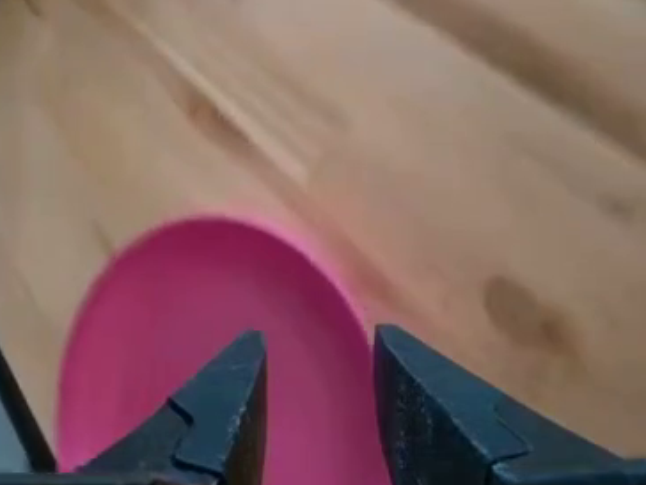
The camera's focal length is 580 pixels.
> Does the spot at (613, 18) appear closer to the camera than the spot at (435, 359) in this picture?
nope
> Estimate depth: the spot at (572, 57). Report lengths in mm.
approx. 220 mm
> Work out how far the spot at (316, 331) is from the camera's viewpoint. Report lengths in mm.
approx. 255 mm
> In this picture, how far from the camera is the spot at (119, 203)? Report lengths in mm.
approx. 333 mm
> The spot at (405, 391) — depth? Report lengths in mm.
approx. 84 mm
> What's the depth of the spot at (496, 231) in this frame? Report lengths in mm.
approx. 226 mm
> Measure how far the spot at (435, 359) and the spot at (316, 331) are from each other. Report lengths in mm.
approx. 168 mm
